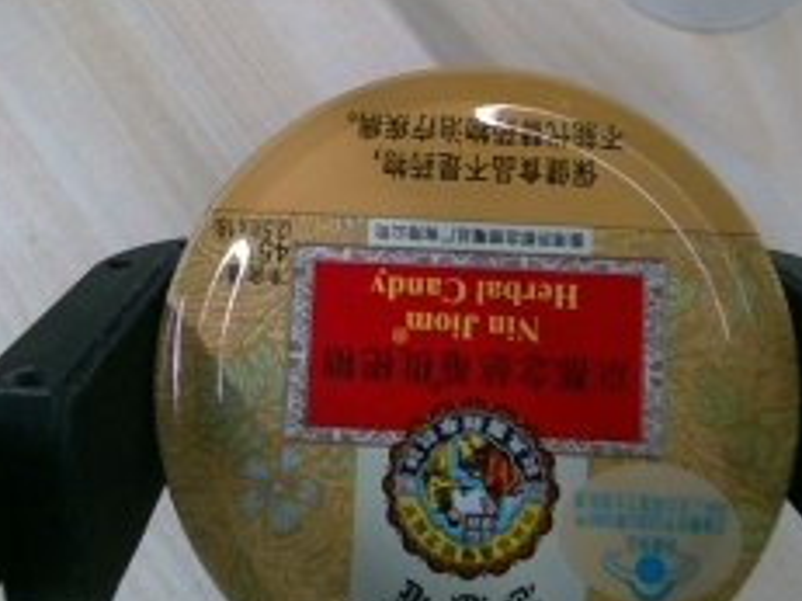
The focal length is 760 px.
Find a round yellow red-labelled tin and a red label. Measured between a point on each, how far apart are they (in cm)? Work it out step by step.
Round yellow red-labelled tin: at (480, 376), depth: about 7.0 cm
Red label: at (432, 335), depth: about 7.0 cm
Offset in the image plane: about 0.6 cm
Depth offset = 7.0 - 7.0 = 0.0 cm
Distance = sqrt(offset in the image plane^2 + depth offset^2) = sqrt(0.6^2 + 0.0^2) = 0.6 cm
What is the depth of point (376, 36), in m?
0.17
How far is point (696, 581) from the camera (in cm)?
6.8
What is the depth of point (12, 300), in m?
0.16
